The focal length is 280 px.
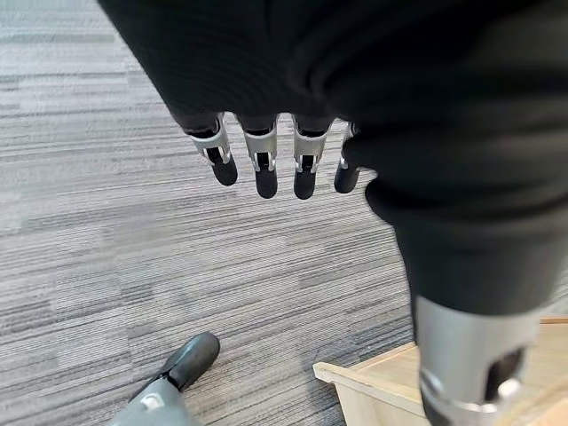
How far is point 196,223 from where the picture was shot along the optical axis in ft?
1.921

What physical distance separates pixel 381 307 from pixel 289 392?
0.282 metres

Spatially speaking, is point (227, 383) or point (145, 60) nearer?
point (145, 60)

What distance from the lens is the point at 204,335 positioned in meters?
0.535

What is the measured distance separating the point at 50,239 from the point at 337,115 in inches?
24.45

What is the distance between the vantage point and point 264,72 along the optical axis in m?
0.065

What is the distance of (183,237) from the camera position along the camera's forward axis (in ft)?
1.869

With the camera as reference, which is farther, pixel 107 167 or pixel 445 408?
pixel 107 167

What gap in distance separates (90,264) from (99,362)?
0.570ft

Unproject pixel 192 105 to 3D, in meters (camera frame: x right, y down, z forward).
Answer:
(-0.028, -0.035, 0.079)

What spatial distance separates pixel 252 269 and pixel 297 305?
0.419 ft

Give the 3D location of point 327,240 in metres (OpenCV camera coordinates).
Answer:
(0.091, 0.030, 0.668)

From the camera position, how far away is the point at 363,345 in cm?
62.1

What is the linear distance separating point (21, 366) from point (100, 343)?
0.393 ft

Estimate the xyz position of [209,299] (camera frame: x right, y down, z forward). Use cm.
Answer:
(-16.2, 14.3, 55.5)

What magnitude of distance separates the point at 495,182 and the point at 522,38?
0.068 ft

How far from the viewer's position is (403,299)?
68.9 centimetres

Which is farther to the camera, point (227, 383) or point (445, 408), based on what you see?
point (227, 383)

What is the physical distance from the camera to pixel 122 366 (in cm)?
48.4

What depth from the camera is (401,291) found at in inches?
27.28

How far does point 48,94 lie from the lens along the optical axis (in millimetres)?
560
